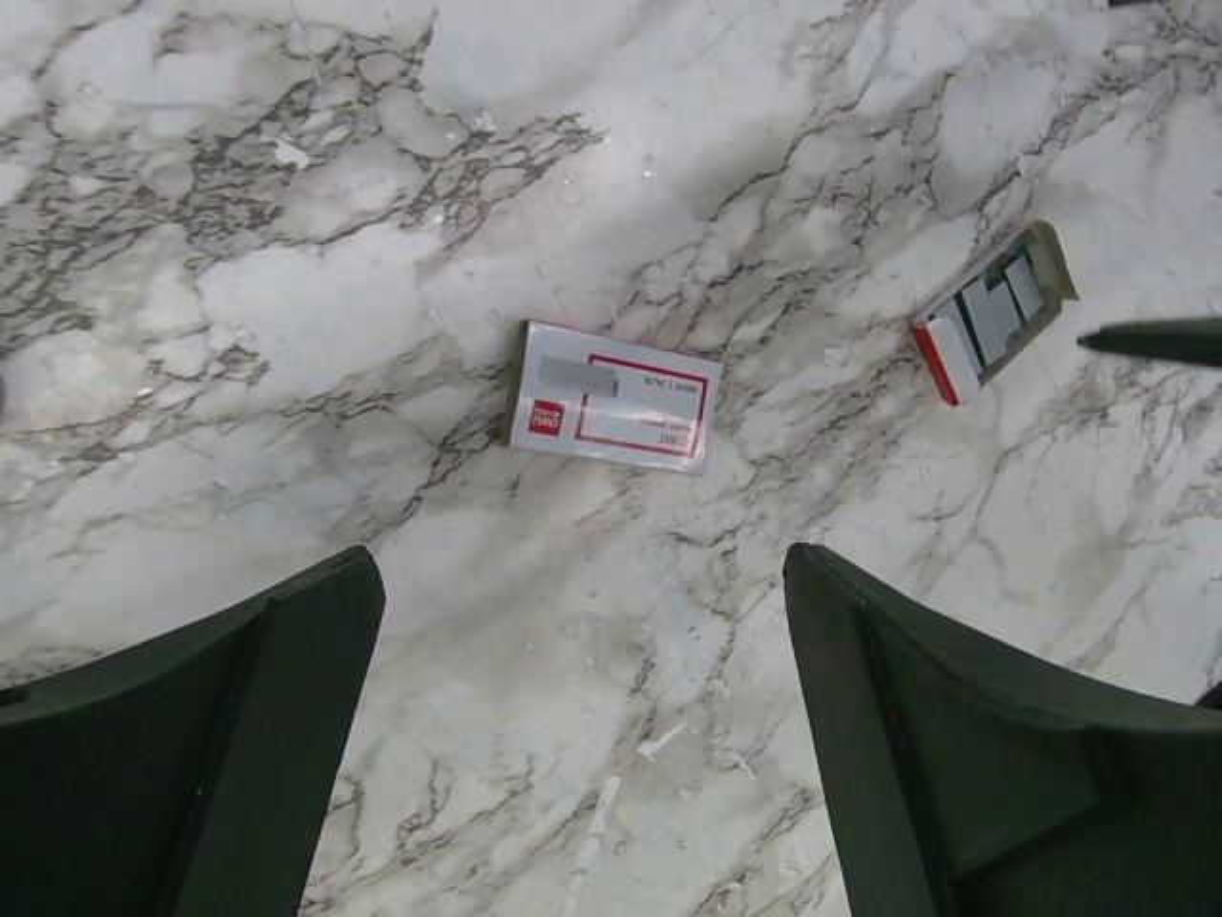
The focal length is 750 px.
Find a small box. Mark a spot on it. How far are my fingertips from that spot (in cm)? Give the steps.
Where the fingertips would meet: at (581, 561), depth: about 14.9 cm
Small box: at (596, 396), depth: about 23.1 cm
Forward = object depth - fingertip depth = 23.1 - 14.9 = 8.2 cm
Right of the fingertips: about 0.1 cm
Down from the fingertips: about -4.1 cm
Straight-line distance = sqrt(forward^2 + right^2 + down^2) = sqrt(8.2^2 + 0.1^2 + (-4.1)^2) = 9.2 cm
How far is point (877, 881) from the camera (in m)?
0.101
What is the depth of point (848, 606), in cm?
11.1
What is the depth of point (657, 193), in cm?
24.3
